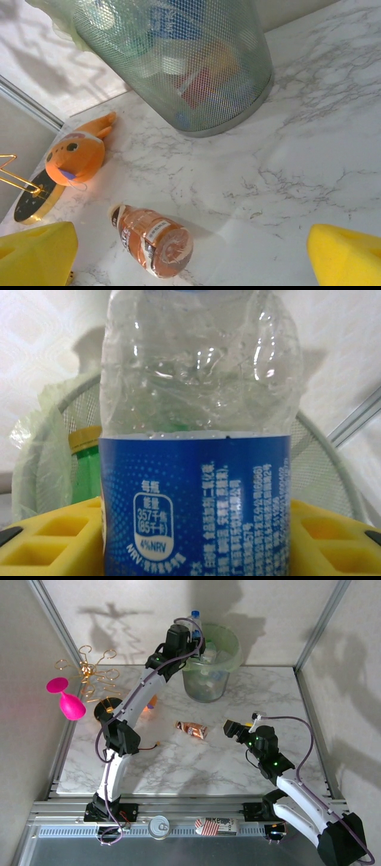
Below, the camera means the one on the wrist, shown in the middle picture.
The distance separating the spot at <20, 352> and the green bottle at pixel <86, 466> is roughly 0.143 m.
As far as I can tell, the green bottle at pixel <86, 466> is 0.188 m from the camera.
Measured from the camera, the spot at <59, 389> is 0.190 m away.
As far as I can tell, the spot at <156, 447> is 0.052 m from the camera.
The distance from the camera to the spot at <294, 564> is 0.062 m.
Comparing how far the spot at <60, 428> and the spot at <20, 352> are from the camera, the nearer is the spot at <60, 428>.
The straight-line distance between the spot at <48, 376> and the spot at <294, 564> is 0.289 m.
